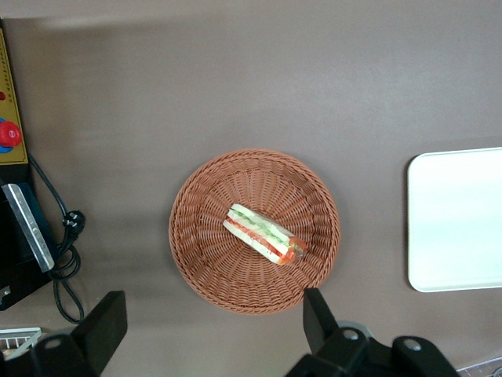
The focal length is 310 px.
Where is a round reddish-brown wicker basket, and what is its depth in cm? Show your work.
Pixel: (196, 258)
Edges: (190, 285), (317, 177)
Size in pixels = √((317 − 190)² + (285 − 177)²) = 167 px
True size ≈ 29.1 cm
Distance from the camera = focal length × true size ÷ size in pixels = 310 × 29.1 ÷ 167 = 54.0 cm
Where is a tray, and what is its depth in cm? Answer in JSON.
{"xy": [455, 220], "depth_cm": 56.4}
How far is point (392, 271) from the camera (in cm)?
58.4
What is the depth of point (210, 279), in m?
0.560
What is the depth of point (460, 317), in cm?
59.4
